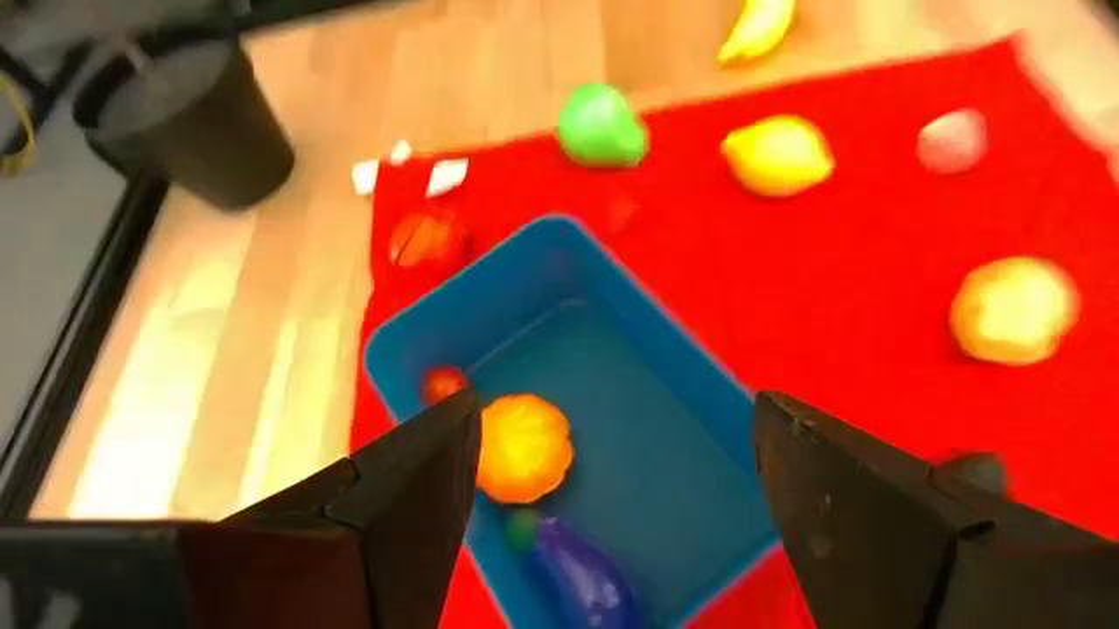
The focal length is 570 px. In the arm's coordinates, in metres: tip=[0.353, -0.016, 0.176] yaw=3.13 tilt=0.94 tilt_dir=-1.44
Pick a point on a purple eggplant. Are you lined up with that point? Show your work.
Purple eggplant: pixel (584, 579)
Where the gripper would land, going straight down: (664, 572)
Offset right in the image ~ -0.032 m
Offset up in the image ~ -0.005 m
Image right, in the arm's axes = (cos(yaw), sin(yaw)) = (cos(3.13), sin(3.13)) = (-1.000, 0.012)
Image up, in the arm's axes = (-sin(yaw), cos(yaw)) = (-0.012, -1.000)
Move = offset right * image right + offset up * image up = -0.032 * (-1.000, 0.012) + (-0.005) * (-0.012, -1.000) = (0.032, 0.005) m
New position = tip + move = (0.353, -0.016) + (0.032, 0.005) = (0.385, -0.011) m
Distance to move = sqrt(0.032**2 + 0.005**2) = 0.032 m
Lined up (within 0.02 m)? 0.032 >= 0.02, so no
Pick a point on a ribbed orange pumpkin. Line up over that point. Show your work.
Ribbed orange pumpkin: pixel (527, 428)
Where the gripper would land, going straight down: (664, 572)
Offset right in the image ~ -0.056 m
Offset up in the image ~ 0.057 m
Image right, in the arm's axes = (cos(yaw), sin(yaw)) = (cos(3.13), sin(3.13)) = (-1.000, 0.012)
Image up, in the arm's axes = (-sin(yaw), cos(yaw)) = (-0.012, -1.000)
Move = offset right * image right + offset up * image up = -0.056 * (-1.000, 0.012) + 0.057 * (-0.012, -1.000) = (0.055, -0.058) m
New position = tip + move = (0.353, -0.016) + (0.055, -0.058) = (0.408, -0.074) m
Distance to move = sqrt(0.055**2 + (-0.058)**2) = 0.080 m
Lined up to begin with (within 0.02 m)? 0.080 >= 0.02, so no
